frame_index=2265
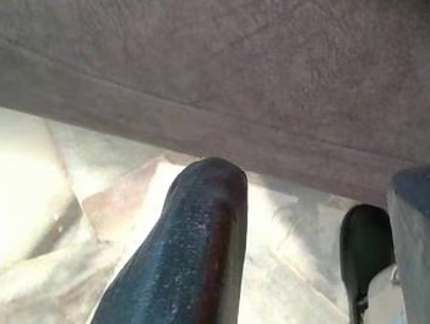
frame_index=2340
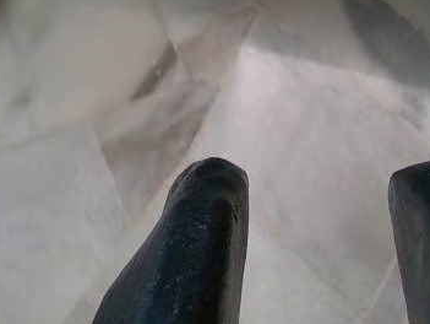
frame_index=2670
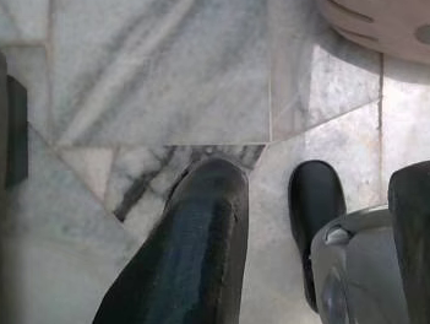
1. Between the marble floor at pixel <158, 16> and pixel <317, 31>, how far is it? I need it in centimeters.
20.8
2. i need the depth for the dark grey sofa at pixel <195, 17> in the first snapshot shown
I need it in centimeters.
20.0
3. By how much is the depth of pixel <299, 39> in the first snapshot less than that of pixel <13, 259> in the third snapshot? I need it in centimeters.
49.8
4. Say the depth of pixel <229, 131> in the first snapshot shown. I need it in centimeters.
22.8
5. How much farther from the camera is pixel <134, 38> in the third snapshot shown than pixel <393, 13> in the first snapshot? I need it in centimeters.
48.5
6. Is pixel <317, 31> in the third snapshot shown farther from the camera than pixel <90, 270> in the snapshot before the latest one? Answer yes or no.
no
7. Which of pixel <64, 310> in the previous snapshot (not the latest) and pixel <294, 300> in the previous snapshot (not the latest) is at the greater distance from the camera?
pixel <64, 310> in the previous snapshot (not the latest)
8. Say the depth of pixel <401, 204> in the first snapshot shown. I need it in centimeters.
8.7
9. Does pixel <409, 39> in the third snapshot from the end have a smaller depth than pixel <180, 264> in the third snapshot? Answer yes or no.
no
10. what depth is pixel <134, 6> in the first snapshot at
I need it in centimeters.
20.6
